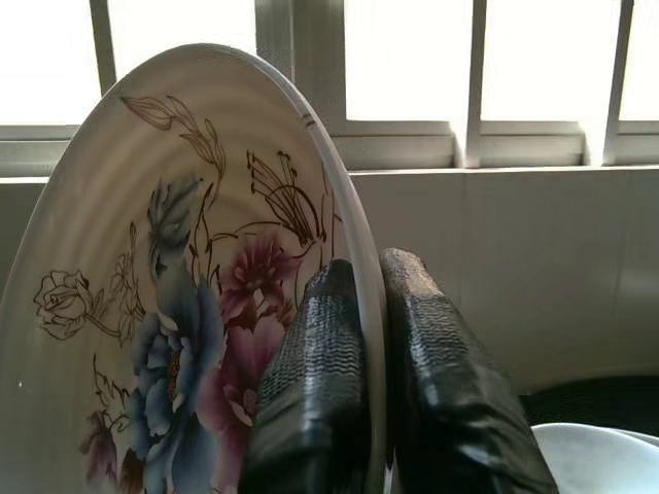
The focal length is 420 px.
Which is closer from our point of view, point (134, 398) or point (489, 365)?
point (489, 365)

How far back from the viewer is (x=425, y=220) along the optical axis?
42.1 centimetres

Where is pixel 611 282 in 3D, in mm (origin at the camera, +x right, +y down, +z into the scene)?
(319, 45, 470)

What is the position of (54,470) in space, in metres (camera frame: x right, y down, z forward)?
(-0.115, 0.096, 0.176)

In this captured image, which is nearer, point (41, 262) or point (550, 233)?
point (41, 262)

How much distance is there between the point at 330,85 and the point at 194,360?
0.371 metres

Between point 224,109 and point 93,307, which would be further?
point 93,307

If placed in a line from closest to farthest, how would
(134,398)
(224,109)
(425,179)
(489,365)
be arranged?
(489,365) < (224,109) < (134,398) < (425,179)

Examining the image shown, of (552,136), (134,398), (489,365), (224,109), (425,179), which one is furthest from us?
(552,136)

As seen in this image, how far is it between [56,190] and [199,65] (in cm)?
10.2

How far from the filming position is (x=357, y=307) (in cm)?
7.1

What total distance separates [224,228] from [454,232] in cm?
32.3

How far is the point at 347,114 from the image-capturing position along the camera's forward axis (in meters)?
0.471

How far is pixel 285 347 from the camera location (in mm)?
66

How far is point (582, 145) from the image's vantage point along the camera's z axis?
1.665 feet

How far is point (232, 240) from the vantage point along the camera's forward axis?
0.486 ft

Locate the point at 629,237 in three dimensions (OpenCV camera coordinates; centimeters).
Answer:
(33.6, -0.6, 46.5)

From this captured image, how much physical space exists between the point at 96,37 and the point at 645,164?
0.658 meters

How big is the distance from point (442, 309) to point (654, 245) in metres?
0.534

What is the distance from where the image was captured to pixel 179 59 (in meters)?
0.135

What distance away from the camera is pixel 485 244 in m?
0.435

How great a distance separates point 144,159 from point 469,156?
0.395 m

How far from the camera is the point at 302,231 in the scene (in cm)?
12.6
